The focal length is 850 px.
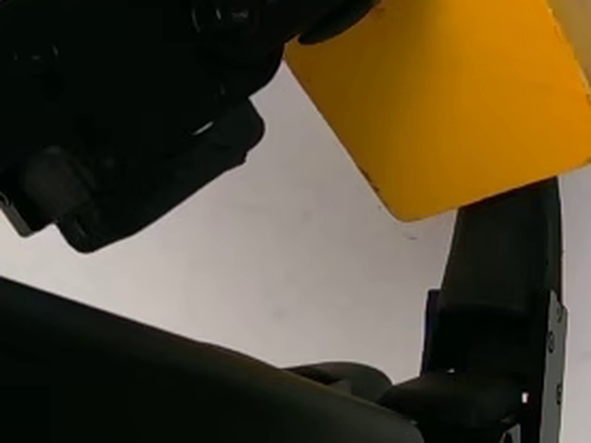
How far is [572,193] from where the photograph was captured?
27.5 centimetres

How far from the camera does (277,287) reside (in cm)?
32.0

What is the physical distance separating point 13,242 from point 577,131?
0.815 feet

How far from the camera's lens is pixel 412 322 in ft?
1.050

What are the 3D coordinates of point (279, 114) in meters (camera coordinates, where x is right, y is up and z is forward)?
(-0.005, 0.035, 0.277)

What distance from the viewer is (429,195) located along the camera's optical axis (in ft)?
0.498

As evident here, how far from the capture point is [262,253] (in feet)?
1.023

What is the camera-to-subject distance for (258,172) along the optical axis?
29.1cm

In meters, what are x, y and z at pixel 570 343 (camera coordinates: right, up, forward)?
(0.104, -0.046, 0.313)

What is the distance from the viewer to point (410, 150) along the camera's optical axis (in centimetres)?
14.6

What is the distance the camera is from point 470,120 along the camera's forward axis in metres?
0.138

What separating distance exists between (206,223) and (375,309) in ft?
0.234

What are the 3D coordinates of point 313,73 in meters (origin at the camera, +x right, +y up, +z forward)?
(0.003, 0.024, 0.139)

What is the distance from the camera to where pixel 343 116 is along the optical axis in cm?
14.4
